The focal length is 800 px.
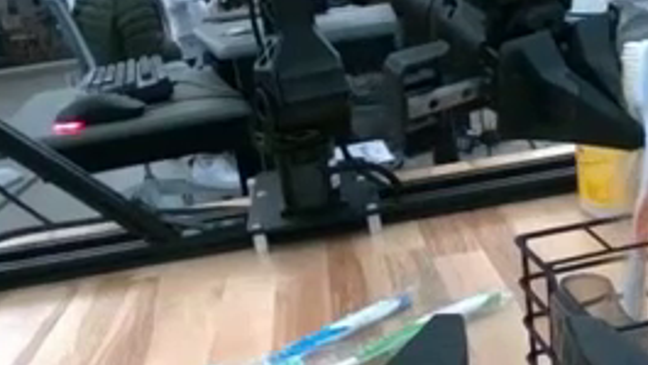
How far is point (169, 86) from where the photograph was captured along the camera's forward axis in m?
1.270

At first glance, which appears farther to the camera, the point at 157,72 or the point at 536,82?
the point at 157,72

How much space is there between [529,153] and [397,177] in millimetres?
143

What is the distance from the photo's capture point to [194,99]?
1.214m

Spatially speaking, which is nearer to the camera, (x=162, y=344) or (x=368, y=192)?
(x=162, y=344)

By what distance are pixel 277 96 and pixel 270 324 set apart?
0.214 meters

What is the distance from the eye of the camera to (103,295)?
709 millimetres

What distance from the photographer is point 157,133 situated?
115.4cm

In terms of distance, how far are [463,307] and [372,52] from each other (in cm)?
71.4

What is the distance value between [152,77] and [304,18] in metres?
0.647

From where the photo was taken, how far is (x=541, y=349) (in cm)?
40.4

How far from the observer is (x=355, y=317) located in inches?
22.35

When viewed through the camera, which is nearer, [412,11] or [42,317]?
[412,11]

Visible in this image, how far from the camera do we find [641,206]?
1.219 feet

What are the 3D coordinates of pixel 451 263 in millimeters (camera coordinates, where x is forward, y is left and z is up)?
(647, -106, -67)

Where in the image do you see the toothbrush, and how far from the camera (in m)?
(644,111), 0.360 m

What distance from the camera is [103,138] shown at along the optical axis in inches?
44.83

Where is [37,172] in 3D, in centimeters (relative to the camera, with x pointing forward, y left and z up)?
(74.3, 24.8, 0.8)
